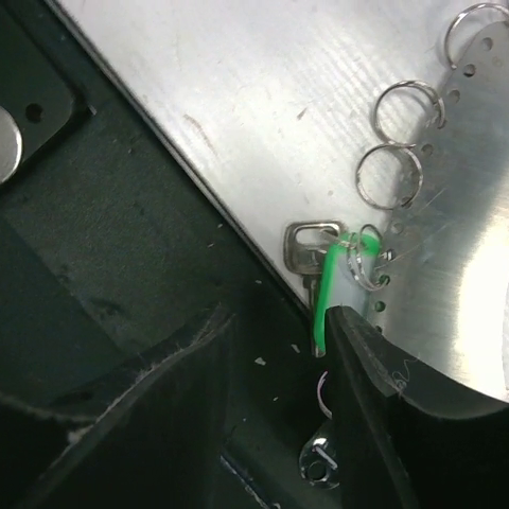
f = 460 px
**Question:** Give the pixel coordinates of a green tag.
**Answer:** (332, 292)

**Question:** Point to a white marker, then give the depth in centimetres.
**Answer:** No white marker in this image.

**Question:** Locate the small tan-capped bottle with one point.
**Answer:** Not in this picture.

